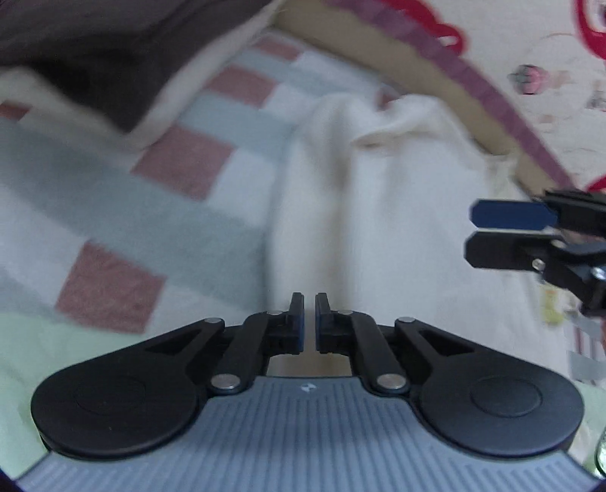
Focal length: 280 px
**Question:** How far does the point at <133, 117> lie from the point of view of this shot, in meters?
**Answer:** 0.130 m

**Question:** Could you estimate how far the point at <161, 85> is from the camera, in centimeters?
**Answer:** 13.2 cm

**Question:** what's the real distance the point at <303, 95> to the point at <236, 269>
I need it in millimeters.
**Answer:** 228 mm

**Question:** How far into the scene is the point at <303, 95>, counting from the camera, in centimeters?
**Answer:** 30.6 cm

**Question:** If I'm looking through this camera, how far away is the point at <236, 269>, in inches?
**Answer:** 7.1 in

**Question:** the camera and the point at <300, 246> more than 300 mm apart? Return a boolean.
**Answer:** false

